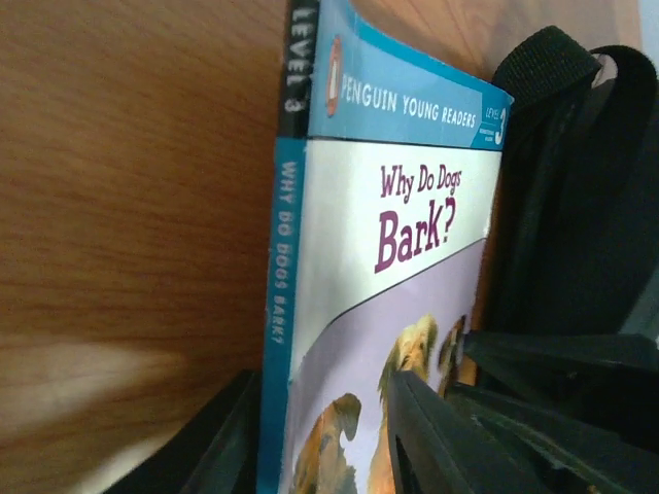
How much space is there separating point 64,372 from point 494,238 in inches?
7.80

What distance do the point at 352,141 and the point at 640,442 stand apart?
0.177m

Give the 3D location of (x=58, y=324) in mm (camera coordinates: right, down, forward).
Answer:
(-45, 13, 67)

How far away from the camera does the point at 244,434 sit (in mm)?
64

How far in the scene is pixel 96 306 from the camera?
0.071 m

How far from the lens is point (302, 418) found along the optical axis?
0.277 feet

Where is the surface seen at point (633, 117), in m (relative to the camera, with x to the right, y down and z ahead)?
(0.146, -0.062, 0.189)

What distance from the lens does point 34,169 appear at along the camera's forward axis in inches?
2.39

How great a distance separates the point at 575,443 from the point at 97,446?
0.158 meters

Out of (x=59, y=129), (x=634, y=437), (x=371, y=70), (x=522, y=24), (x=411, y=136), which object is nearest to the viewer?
(x=59, y=129)

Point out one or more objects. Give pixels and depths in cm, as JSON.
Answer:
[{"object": "cover", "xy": [412, 237], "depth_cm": 11.9}]

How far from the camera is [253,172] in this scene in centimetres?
9.1

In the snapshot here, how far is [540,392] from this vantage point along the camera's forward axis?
0.194 metres

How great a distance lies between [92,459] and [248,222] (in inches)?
2.20

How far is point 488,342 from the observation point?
188 mm

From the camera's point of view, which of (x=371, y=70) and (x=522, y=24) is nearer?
(x=371, y=70)

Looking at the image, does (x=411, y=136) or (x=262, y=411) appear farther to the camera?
(x=411, y=136)

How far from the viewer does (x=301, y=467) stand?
0.295 feet
